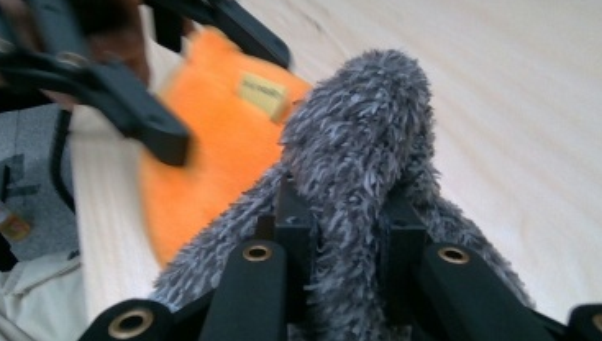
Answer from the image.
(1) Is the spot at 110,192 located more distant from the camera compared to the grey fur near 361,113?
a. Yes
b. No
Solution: a
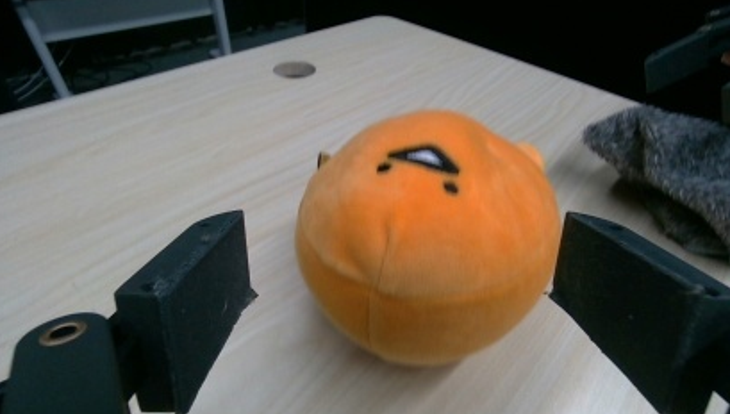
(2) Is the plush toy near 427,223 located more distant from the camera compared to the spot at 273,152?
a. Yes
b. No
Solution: b
